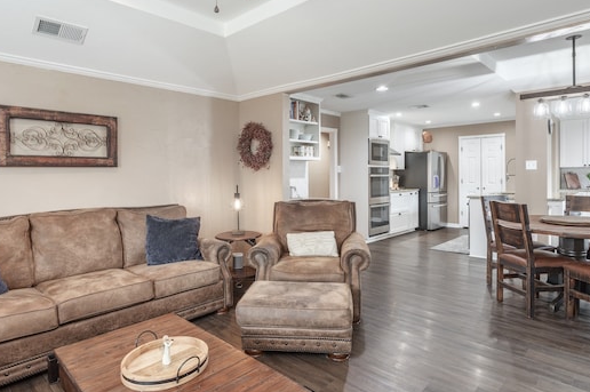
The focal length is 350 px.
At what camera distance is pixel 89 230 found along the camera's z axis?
3247 mm

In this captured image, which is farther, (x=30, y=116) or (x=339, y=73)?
(x=339, y=73)

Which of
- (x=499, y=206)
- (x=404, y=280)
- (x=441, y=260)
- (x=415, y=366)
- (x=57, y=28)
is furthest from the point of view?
(x=441, y=260)

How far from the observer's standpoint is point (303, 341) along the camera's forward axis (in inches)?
98.1

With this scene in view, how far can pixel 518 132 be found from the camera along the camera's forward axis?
497cm

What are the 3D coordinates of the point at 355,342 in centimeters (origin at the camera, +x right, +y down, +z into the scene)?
(46, 112, 275)

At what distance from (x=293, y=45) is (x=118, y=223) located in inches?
97.8

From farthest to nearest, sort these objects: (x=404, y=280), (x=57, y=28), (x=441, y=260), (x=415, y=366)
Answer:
1. (x=441, y=260)
2. (x=404, y=280)
3. (x=57, y=28)
4. (x=415, y=366)

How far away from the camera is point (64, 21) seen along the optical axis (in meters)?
2.84

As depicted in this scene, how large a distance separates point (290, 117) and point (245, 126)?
26.7 inches

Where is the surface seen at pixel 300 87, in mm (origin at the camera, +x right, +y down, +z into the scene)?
(62, -1297, 4129)

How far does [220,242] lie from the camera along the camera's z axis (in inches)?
137

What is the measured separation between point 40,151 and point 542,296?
5199 millimetres

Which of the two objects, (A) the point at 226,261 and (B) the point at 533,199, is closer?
(A) the point at 226,261

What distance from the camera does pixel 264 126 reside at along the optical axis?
4500mm

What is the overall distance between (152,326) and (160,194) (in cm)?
203

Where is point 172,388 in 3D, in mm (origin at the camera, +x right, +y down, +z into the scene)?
(-545, 850, 1603)

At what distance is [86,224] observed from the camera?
3.25m

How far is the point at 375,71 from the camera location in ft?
11.5

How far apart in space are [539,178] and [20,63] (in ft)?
20.2

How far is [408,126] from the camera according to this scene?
826 cm

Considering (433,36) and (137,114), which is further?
(137,114)

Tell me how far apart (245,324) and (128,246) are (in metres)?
1.61
